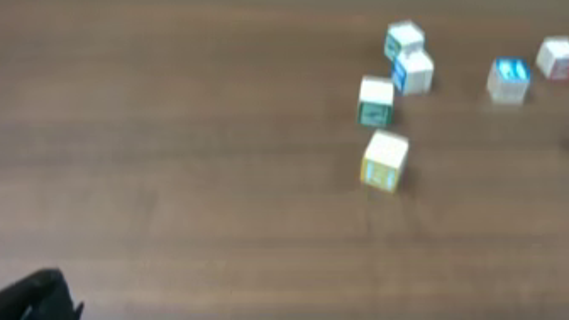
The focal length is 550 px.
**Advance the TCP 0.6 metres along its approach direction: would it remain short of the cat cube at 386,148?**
No

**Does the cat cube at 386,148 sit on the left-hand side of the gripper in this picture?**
No

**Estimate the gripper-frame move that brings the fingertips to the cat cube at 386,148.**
Right by 0.036 metres, down by 0.154 metres and forward by 0.312 metres

